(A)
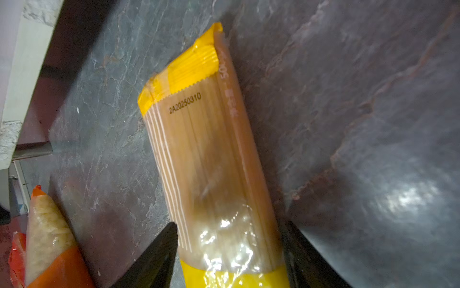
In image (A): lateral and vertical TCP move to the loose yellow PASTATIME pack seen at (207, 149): 10 mm to the left and 41 mm up
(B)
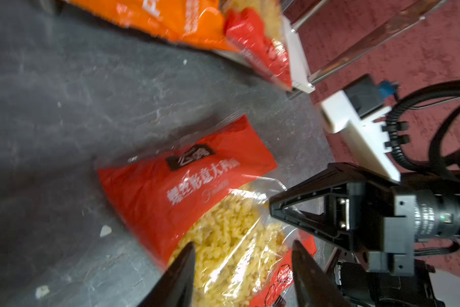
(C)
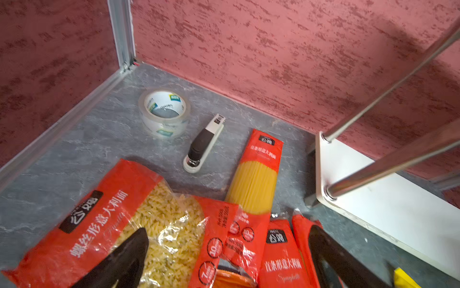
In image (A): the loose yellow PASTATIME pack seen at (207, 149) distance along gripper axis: 19 mm
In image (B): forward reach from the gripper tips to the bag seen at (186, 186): 68 mm
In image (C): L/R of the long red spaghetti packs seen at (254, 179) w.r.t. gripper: Right
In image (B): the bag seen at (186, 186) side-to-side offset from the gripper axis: 51 mm to the left
